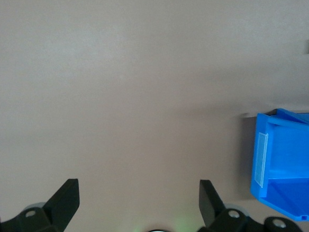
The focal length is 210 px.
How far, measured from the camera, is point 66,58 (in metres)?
0.561

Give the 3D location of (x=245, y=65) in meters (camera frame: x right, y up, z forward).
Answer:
(0.251, 0.139, 0.563)

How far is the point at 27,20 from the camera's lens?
0.539 m

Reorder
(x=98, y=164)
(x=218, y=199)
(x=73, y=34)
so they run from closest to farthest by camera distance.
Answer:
(x=218, y=199), (x=73, y=34), (x=98, y=164)

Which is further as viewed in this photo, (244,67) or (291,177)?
(291,177)

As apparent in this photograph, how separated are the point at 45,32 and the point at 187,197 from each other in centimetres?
64.1

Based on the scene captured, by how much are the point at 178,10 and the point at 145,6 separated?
87mm

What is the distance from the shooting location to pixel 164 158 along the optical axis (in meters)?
0.632

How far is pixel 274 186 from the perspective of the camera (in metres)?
0.624

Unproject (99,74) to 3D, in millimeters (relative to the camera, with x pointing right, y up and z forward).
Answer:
(-154, 115, 572)

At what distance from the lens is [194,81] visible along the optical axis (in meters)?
0.577

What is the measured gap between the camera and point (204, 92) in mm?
580

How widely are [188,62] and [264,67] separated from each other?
0.209m

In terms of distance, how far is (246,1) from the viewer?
527mm

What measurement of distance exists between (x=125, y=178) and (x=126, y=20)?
1.521 feet

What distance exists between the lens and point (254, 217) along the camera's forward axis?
66.3 cm

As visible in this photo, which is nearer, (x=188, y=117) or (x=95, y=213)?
(x=188, y=117)
